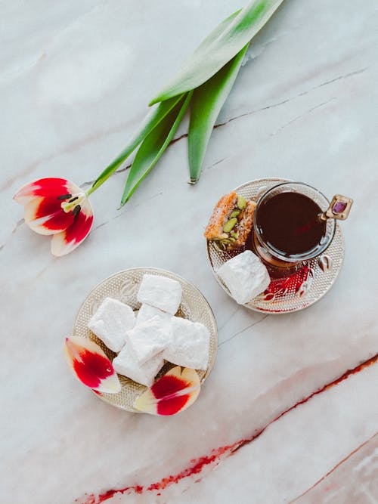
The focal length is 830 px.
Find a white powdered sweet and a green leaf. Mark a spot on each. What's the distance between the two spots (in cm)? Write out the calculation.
White powdered sweet: pixel (113, 323), depth ≈ 61.5 cm
Green leaf: pixel (209, 110), depth ≈ 64.5 cm
Difference in the image plane ≈ 17.8 cm
Depth difference = 64.5 - 61.5 = 3.0 cm
Total distance = sqrt(difference in the image plane^2 + depth difference^2) = sqrt(17.8^2 + 3.0^2) = 18.1 cm
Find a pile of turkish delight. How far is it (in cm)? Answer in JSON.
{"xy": [151, 332], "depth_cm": 60.7}
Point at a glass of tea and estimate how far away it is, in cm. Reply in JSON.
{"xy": [295, 225], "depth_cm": 60.7}
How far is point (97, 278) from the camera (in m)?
0.65
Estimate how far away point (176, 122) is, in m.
0.65
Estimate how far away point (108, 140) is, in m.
0.66
